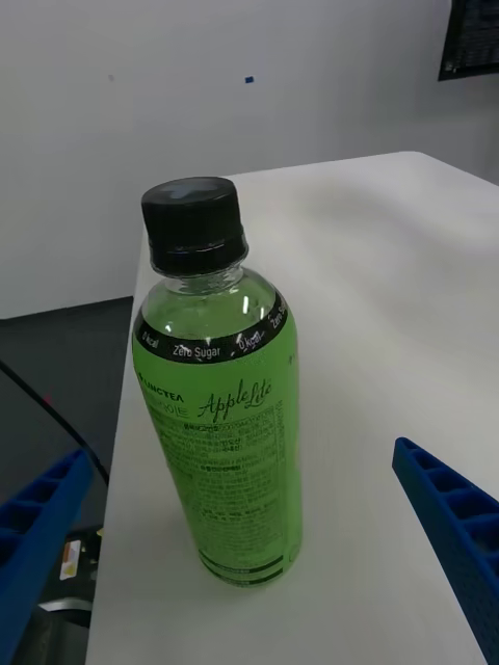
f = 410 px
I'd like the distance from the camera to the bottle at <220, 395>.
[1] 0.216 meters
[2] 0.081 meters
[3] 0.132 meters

[3] 0.132 meters

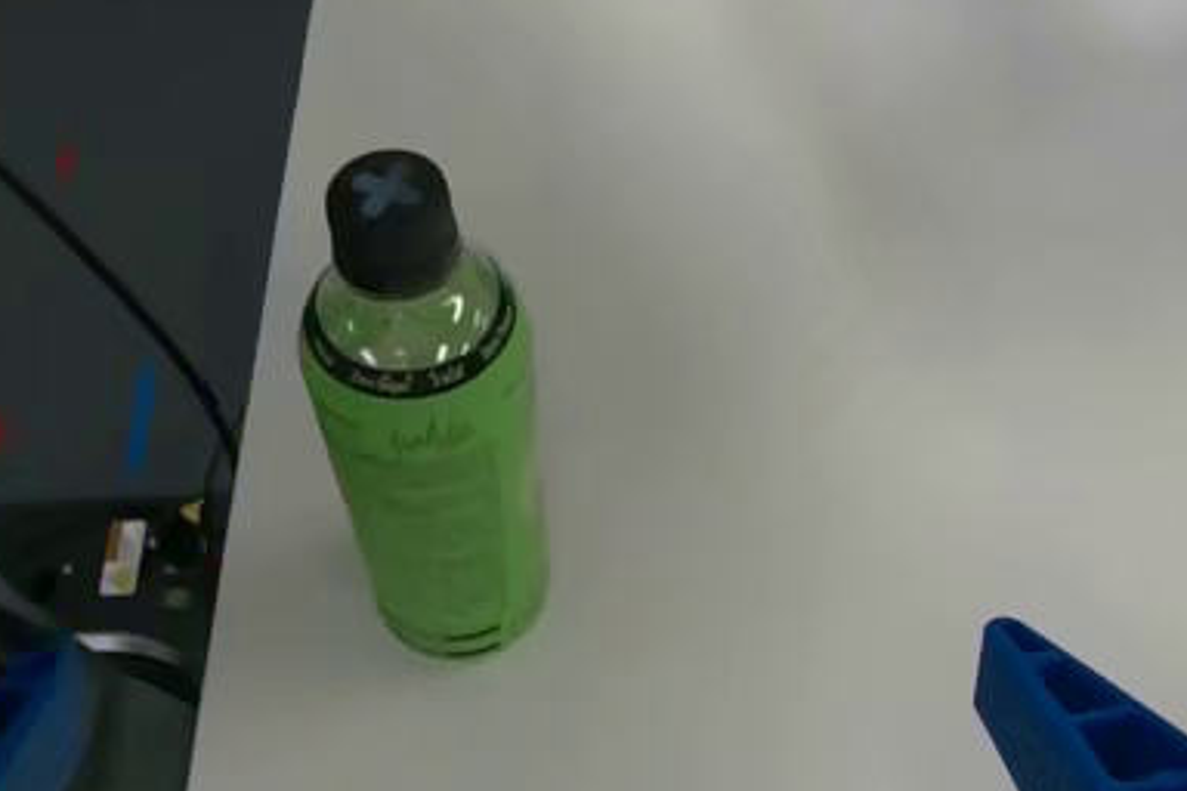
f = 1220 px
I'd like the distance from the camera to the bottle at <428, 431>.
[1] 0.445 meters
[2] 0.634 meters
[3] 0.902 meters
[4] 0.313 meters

[4] 0.313 meters

